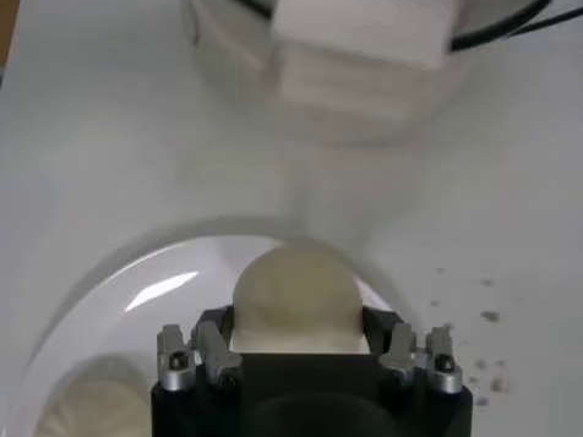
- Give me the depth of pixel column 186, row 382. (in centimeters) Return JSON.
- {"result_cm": 14.2}
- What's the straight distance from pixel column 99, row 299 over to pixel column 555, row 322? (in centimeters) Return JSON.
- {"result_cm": 37.7}
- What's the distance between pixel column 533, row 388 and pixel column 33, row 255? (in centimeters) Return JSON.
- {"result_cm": 42.7}
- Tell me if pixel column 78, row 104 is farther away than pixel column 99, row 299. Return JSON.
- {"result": true}
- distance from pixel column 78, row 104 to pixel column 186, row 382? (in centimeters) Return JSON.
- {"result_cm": 31.9}
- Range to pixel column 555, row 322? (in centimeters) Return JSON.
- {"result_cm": 35.4}
